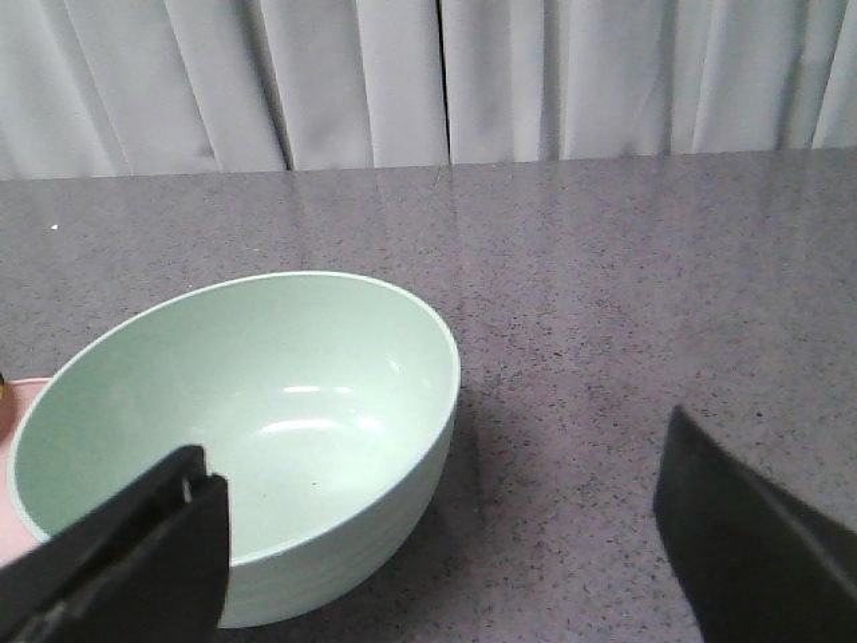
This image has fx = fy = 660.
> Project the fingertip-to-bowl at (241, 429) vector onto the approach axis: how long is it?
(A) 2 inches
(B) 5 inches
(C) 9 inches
C
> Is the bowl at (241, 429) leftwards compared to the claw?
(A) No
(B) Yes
B
